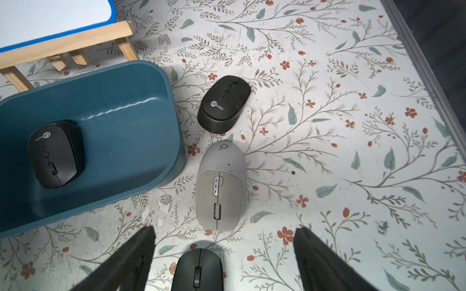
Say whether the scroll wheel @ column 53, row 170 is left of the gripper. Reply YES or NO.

YES.

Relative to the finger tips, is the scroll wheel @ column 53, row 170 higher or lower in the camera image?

In the camera image, the scroll wheel @ column 53, row 170 appears higher than the finger tips.

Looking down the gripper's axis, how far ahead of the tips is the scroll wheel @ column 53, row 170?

The scroll wheel @ column 53, row 170 is 11.7cm ahead.

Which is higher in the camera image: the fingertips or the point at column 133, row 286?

The fingertips are higher in the camera image.

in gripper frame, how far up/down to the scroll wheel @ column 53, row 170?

Shift 4.2cm down.

